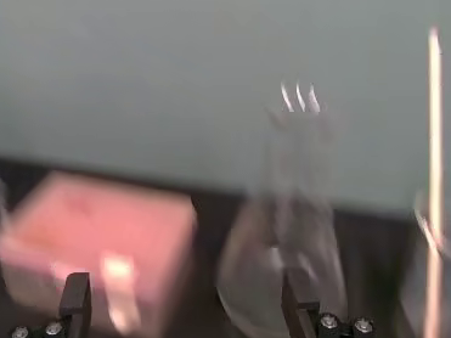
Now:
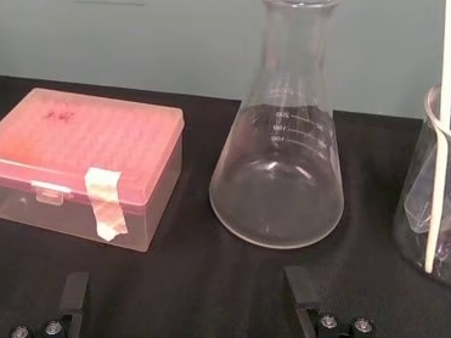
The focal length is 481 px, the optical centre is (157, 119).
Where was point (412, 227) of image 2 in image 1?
[411, 325]
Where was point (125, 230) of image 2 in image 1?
[140, 320]
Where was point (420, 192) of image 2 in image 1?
[416, 292]
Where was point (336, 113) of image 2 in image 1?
[338, 209]
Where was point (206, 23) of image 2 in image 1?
[215, 113]
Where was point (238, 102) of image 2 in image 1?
[246, 195]
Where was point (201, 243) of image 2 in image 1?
[209, 336]
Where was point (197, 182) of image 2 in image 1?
[206, 274]
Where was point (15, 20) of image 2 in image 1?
[35, 102]
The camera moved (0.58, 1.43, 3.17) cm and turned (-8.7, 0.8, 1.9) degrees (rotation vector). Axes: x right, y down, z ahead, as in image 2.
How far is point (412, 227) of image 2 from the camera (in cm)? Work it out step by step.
In image 1: (411, 325)
Lens distortion: small
With the camera's turn undone = (411, 325) rotated by (8.7, -0.8, -1.9) degrees = (395, 234)
Shift in x = 395 - 412 = -17 px
Pixels from centre = 395 - 157 = 238 px
Depth = (focal length · move right - pixels from centre · move ahead) / shift = (481 · 0.58 - 238 · 3.17) / (-17) = (278.98 - 754.46) / (-17) = -475.48 / (-17) = 28.0 cm
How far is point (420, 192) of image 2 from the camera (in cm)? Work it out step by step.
In image 1: (416, 292)
Lens distortion: small
With the camera's turn undone = (416, 292) rotated by (8.7, -0.8, -1.9) degrees = (401, 204)
Shift in x = 401 - 420 = -19 px
Pixels from centre = 401 - 157 = 244 px
Depth = (focal length · move right - pixels from centre · move ahead) / shift = (481 · 0.58 - 244 · 3.17) / (-19) = (278.98 - 773.48) / (-19) = -494.5 / (-19) = 26.0 cm
